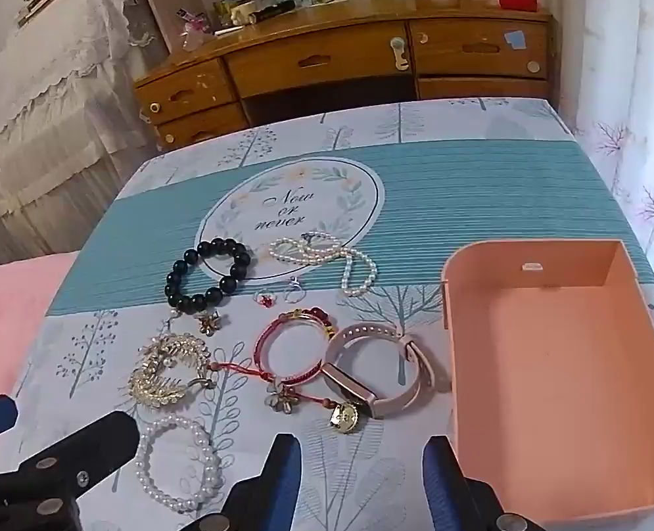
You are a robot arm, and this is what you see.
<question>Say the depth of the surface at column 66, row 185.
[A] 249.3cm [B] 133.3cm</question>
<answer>[B]</answer>
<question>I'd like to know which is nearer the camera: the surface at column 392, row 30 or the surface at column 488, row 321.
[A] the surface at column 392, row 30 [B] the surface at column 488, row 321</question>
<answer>[B]</answer>
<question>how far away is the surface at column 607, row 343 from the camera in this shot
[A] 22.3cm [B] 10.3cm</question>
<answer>[A]</answer>
